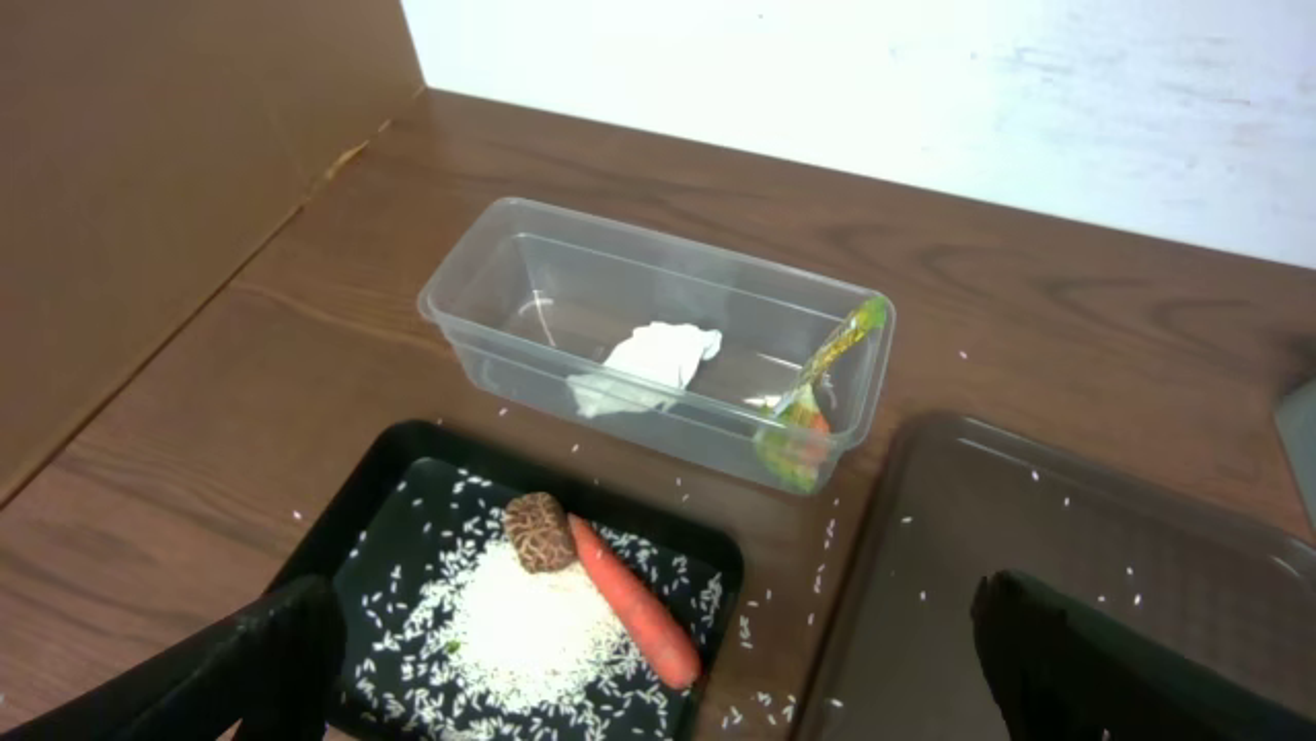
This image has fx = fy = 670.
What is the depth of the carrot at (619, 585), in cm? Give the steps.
Actual span ≈ 13.1 cm
Edges: (569, 518), (692, 681)
Span in the image = √((692 − 569)² + (681 − 518)²) = 204 px
Distance from the camera = focal length × actual span / span in the image = 670 × 13.1 / 204 = 43.0 cm
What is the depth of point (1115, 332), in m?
0.568
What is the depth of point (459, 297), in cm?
50.6
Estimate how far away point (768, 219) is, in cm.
65.6
